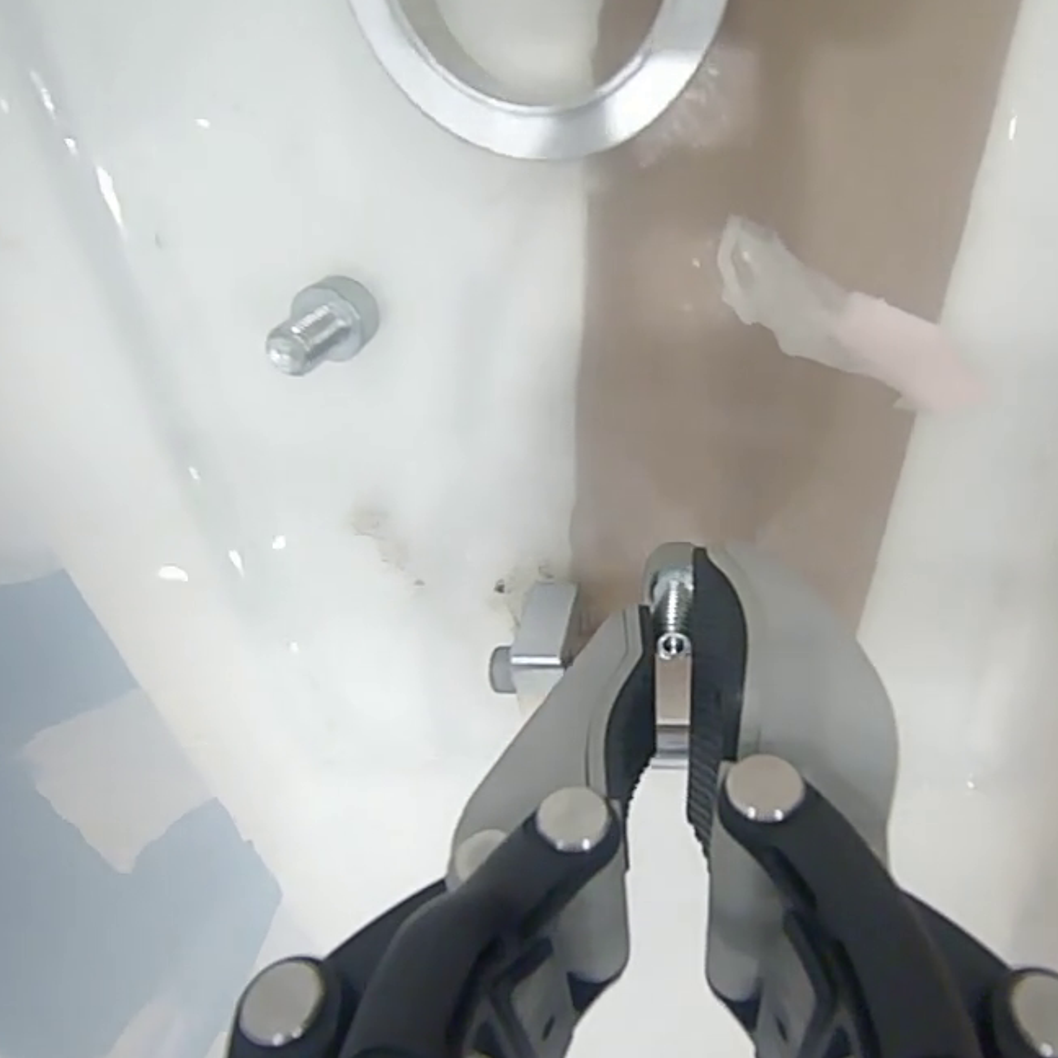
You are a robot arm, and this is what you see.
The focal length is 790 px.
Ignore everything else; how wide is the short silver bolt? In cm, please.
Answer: 1.3 centimeters
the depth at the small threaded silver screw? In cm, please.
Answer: 12.4 centimeters
